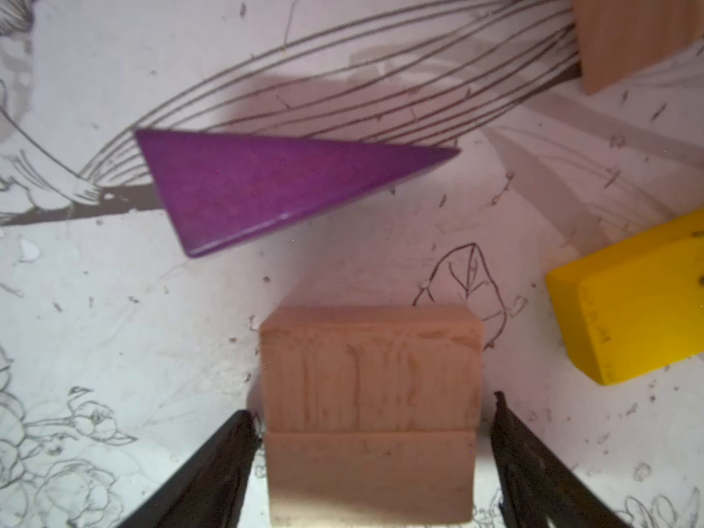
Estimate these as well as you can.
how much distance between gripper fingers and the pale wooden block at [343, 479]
1.6 cm.
